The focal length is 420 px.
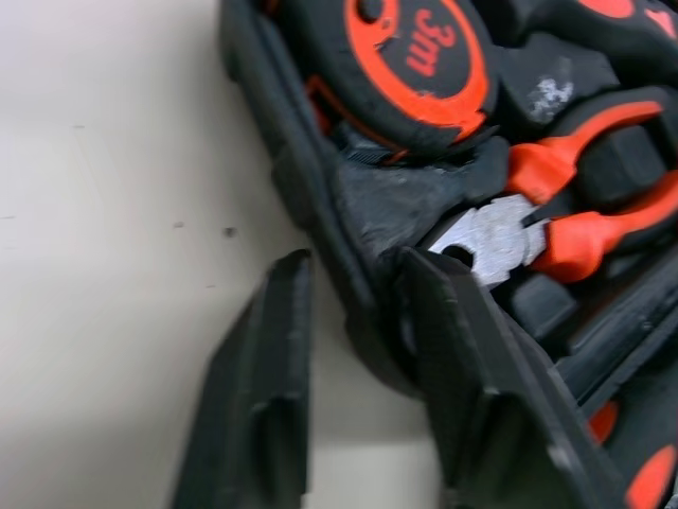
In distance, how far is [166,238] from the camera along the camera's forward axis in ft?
0.34

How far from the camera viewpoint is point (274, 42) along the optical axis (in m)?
0.09

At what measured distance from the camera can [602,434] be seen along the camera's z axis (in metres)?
0.11

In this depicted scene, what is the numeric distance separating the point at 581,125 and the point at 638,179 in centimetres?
2.5

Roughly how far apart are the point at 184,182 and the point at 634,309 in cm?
12.5

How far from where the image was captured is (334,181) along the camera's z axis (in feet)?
0.31

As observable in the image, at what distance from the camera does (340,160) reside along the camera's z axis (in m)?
0.10

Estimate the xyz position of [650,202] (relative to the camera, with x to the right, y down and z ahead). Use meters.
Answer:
(0.097, -0.016, 0.128)

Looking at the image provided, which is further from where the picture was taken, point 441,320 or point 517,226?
point 517,226

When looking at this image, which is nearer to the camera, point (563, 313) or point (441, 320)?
point (441, 320)

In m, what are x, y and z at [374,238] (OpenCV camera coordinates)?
(0.008, -0.004, 0.095)

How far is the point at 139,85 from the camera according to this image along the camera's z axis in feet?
0.37

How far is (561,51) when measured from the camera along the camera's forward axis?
0.13 metres

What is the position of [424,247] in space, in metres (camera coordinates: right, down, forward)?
(0.021, -0.002, 0.103)

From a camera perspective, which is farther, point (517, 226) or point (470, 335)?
point (517, 226)

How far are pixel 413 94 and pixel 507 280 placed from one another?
0.181 ft

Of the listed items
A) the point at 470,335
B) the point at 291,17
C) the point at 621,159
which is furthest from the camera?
the point at 621,159

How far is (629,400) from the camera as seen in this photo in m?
0.11

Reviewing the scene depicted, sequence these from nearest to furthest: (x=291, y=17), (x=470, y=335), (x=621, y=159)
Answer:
(x=470, y=335) < (x=291, y=17) < (x=621, y=159)

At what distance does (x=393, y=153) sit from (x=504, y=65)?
0.05 m

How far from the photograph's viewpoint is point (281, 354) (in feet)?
0.21

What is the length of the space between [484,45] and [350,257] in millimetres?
72

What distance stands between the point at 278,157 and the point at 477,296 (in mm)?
57
